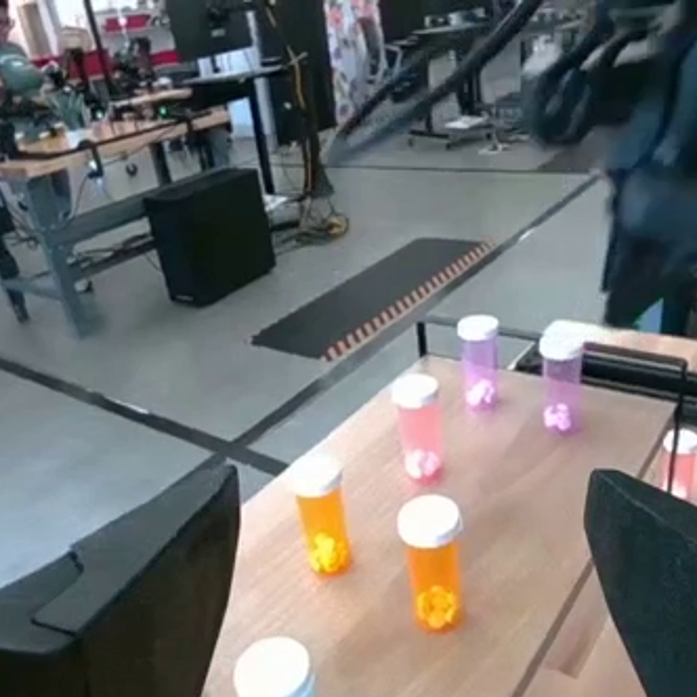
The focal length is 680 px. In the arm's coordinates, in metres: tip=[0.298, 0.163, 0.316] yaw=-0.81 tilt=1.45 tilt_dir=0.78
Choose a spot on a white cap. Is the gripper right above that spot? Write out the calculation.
White cap: at (273, 679)
Where the gripper would land: below the image
Offset right in the image ≈ -0.058 m
Offset up in the image ≈ 0.072 m
Image right, in the arm's axes = (cos(yaw), sin(yaw)) = (cos(-0.81), sin(-0.81)) = (0.689, -0.724)
Image up, in the arm's axes = (-sin(yaw), cos(yaw)) = (0.724, 0.689)
Move = offset right · image right + offset up · image up = -0.058 · (0.689, -0.724) + 0.072 · (0.724, 0.689) = (0.012, 0.092) m
Goal = tip + move = (0.298, 0.163) + (0.012, 0.092) = (0.310, 0.255) m
Distance to move = √(0.012² + 0.092²) = 0.093 m
Lined up (within 0.02 m)? 0.093 ≥ 0.02, so no
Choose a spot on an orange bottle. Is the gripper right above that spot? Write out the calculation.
Orange bottle: at (429, 515)
Where the gripper would land: below the image
Offset right in the image ≈ 0.001 m
Offset up in the image ≈ 0.147 m
Image right, in the arm's axes = (cos(yaw), sin(yaw)) = (cos(-0.81), sin(-0.81)) = (0.689, -0.724)
Image up, in the arm's axes = (-sin(yaw), cos(yaw)) = (0.724, 0.689)
Move = offset right · image right + offset up · image up = 0.001 · (0.689, -0.724) + 0.147 · (0.724, 0.689) = (0.107, 0.101) m
Goal = tip + move = (0.298, 0.163) + (0.107, 0.101) = (0.405, 0.264) m
Distance to move = √(0.107² + 0.101²) = 0.147 m
Lined up (within 0.02 m)? 0.147 ≥ 0.02, so no
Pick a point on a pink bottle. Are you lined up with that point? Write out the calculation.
Pink bottle: at (414, 387)
Where the gripper would land: below the image
Offset right in the image ≈ 0.001 m
Offset up in the image ≈ 0.264 m
Image right, in the arm's axes = (cos(yaw), sin(yaw)) = (cos(-0.81), sin(-0.81)) = (0.689, -0.724)
Image up, in the arm's axes = (-sin(yaw), cos(yaw)) = (0.724, 0.689)
Move = offset right · image right + offset up · image up = 0.001 · (0.689, -0.724) + 0.264 · (0.724, 0.689) = (0.192, 0.181) m
Goal = tip + move = (0.298, 0.163) + (0.192, 0.181) = (0.490, 0.344) m
Distance to move = √(0.192² + 0.181²) = 0.264 m
Lined up (within 0.02 m)? 0.264 ≥ 0.02, so no
